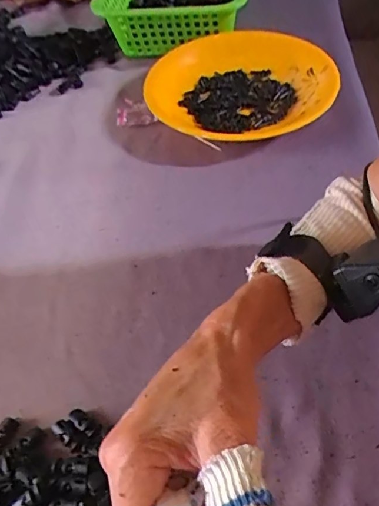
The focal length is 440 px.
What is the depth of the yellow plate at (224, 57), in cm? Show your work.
Edge pixels: (143, 86), (340, 86)
Physical size: about 26.0 cm
Size in pixels = 340 - 143 = 197 px
Distance from the camera = focal length * physical size / size in pixels = 440 * 26.0 / 197 = 58.1 cm
